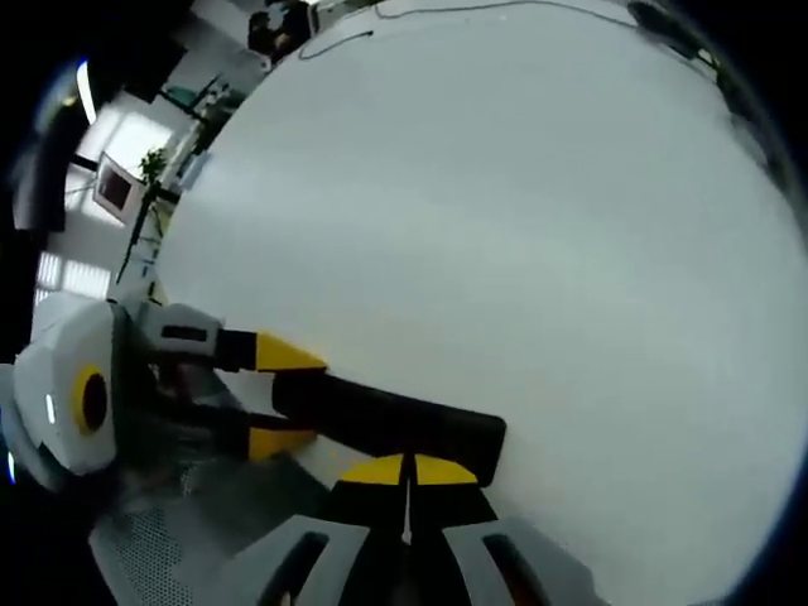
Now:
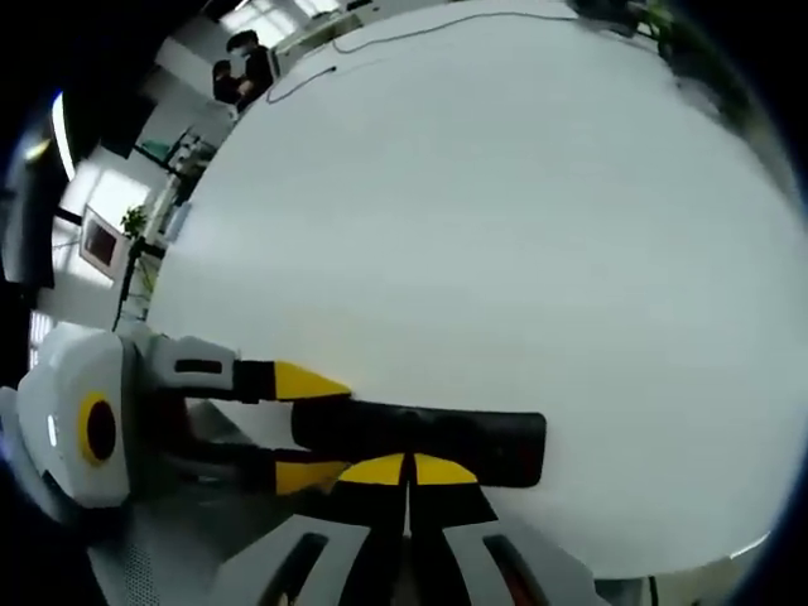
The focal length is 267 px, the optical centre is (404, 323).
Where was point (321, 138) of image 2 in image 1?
[342, 104]
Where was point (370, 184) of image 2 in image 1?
[380, 159]
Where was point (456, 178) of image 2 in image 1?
[465, 165]
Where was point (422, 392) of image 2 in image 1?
[394, 374]
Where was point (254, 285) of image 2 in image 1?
[257, 245]
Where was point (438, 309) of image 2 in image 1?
[422, 297]
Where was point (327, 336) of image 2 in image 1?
[316, 305]
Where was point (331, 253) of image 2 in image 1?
[332, 224]
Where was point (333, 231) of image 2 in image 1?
[337, 202]
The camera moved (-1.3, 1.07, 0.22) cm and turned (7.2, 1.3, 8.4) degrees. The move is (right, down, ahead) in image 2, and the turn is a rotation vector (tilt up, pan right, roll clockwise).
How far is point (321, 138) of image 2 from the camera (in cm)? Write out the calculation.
Same point in image 1: (342, 104)
Lens distortion: too large to triangulate
Depth: about 25.3 cm
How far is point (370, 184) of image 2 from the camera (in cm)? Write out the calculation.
Same point in image 1: (380, 159)
Lens distortion: too large to triangulate
Depth: about 19.4 cm
